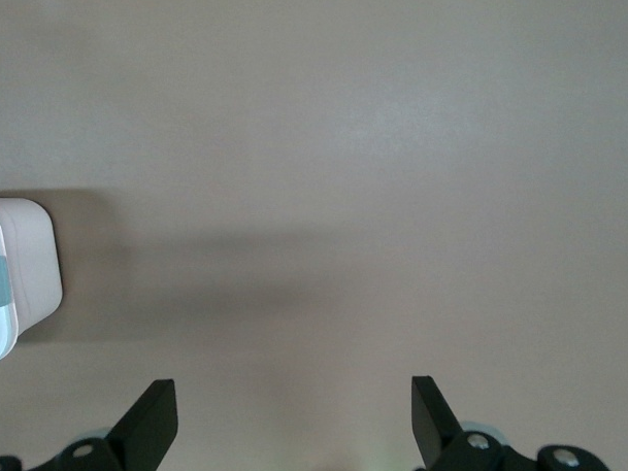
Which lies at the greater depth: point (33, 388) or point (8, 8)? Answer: point (33, 388)
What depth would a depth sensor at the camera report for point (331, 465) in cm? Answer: 69.2 cm
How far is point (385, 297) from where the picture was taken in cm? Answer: 63.7 cm
